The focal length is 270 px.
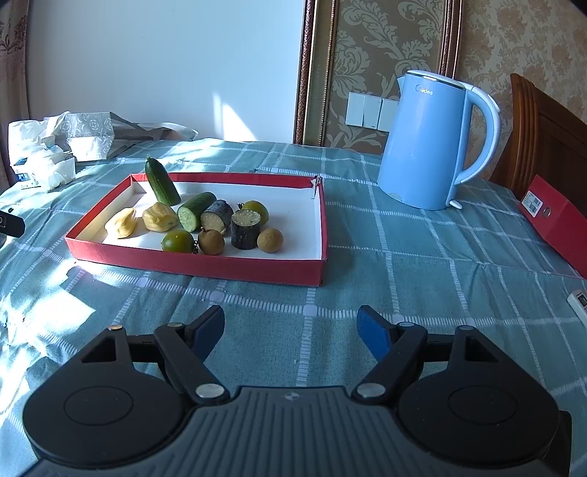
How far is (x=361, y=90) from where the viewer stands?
0.606 meters

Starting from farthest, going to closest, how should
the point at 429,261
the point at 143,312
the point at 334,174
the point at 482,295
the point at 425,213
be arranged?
the point at 334,174 > the point at 425,213 > the point at 429,261 > the point at 482,295 > the point at 143,312

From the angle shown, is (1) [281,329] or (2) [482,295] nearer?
(1) [281,329]

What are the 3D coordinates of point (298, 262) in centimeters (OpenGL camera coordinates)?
(0.7, -1.7, -25.3)

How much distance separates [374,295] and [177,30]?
87.2cm

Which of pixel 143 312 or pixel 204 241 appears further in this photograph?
pixel 204 241

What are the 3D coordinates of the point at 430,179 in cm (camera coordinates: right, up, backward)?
(23.4, 10.9, -41.1)

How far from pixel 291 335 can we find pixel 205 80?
774 millimetres

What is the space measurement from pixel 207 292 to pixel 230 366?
0.085 metres

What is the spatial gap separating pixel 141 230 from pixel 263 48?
0.602 meters

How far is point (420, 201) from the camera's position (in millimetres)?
431

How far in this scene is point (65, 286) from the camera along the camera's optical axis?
0.780 feet

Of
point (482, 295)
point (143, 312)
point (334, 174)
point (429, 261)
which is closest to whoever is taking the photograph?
point (143, 312)

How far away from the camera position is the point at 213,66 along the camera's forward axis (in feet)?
2.163

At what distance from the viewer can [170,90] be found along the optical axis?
27.86 inches

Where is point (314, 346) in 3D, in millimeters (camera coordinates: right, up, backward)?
(20, -87, -221)

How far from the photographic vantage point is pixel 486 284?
0.944 ft

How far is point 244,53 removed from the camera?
0.625 m

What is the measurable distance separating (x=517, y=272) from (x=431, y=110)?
0.284m

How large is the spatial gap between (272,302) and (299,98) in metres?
0.560

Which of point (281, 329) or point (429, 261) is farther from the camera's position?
point (429, 261)

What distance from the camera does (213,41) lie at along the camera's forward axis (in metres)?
0.608

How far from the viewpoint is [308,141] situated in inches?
27.33
